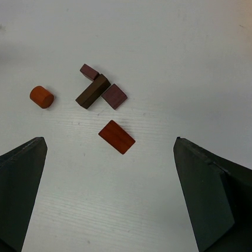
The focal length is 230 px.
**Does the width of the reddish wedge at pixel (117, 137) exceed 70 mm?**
no

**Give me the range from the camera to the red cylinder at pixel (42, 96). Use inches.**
about 14.9 in

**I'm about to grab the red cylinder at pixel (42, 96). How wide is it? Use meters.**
about 0.039 m

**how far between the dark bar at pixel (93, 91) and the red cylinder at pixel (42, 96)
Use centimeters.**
about 8.7 cm

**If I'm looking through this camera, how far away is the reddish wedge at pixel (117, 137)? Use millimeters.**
about 344 mm

